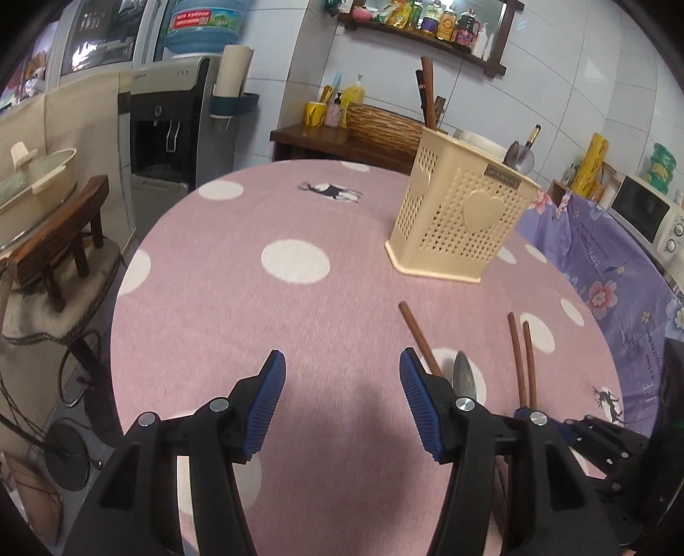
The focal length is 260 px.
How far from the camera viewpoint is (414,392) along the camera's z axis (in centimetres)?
9.6

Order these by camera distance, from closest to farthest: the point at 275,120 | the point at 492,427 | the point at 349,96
the point at 492,427
the point at 275,120
the point at 349,96

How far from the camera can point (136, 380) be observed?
0.422ft

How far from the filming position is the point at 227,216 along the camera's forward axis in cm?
29.3

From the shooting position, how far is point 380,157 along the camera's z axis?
2.419ft

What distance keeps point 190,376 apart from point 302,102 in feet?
3.54

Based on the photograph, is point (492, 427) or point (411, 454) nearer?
point (492, 427)

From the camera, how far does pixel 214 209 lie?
0.983 ft

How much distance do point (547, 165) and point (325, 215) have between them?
4.421 ft

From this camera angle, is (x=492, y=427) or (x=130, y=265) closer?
(x=492, y=427)

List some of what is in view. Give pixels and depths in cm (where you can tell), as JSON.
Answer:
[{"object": "microwave", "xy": [641, 213]}, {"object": "water dispenser", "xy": [167, 128]}, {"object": "single chopstick", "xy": [417, 334], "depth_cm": 22.3}, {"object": "cream perforated utensil holder", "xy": [462, 218], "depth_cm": 24.3}, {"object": "steel spoon", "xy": [463, 377], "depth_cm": 18.3}, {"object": "lidded pot", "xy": [38, 180]}]

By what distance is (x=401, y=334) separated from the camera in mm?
222

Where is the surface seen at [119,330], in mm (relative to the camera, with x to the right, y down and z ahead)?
(-175, 34, 148)

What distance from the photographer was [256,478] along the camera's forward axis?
11.3 centimetres

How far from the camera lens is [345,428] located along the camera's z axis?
150mm

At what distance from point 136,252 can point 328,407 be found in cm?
24.1

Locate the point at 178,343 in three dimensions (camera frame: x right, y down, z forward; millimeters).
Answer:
(-120, 41, 161)

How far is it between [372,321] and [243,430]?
0.17 metres
